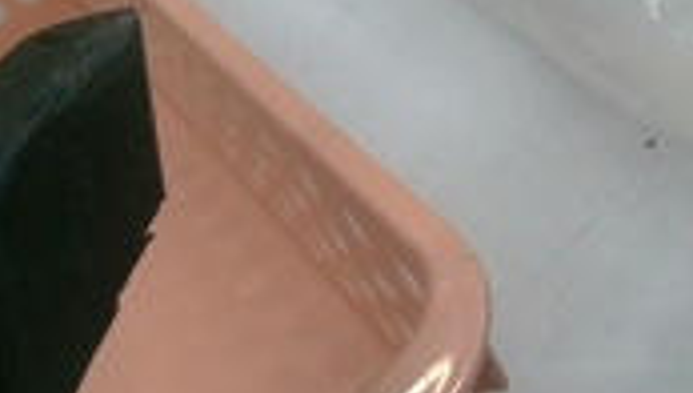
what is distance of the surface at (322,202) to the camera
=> ~0.151 m
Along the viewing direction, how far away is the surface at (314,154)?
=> ~0.131 m
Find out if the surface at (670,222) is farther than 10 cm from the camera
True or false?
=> True
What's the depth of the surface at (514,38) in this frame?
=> ~0.253 m
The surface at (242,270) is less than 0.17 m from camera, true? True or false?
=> False
